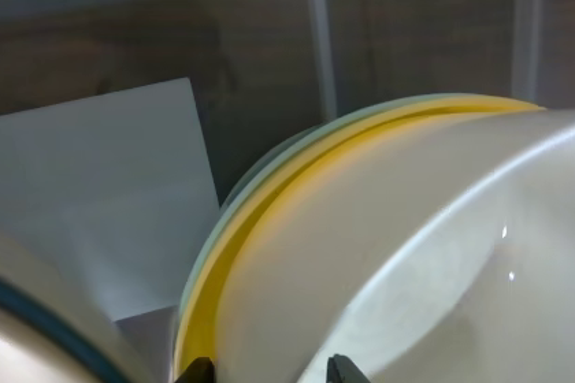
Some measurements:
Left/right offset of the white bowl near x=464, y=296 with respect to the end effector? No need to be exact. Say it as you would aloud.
seven centimetres right
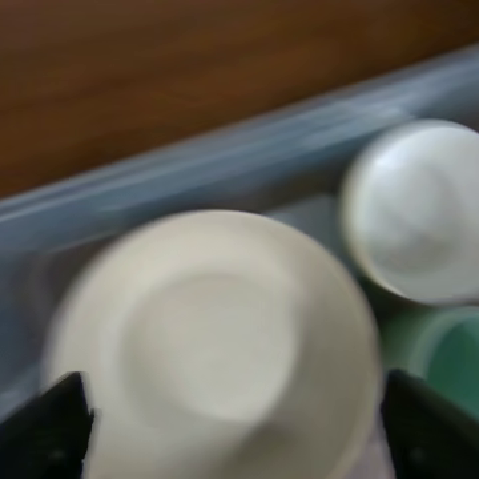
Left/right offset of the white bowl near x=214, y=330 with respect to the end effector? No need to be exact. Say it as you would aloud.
two centimetres left
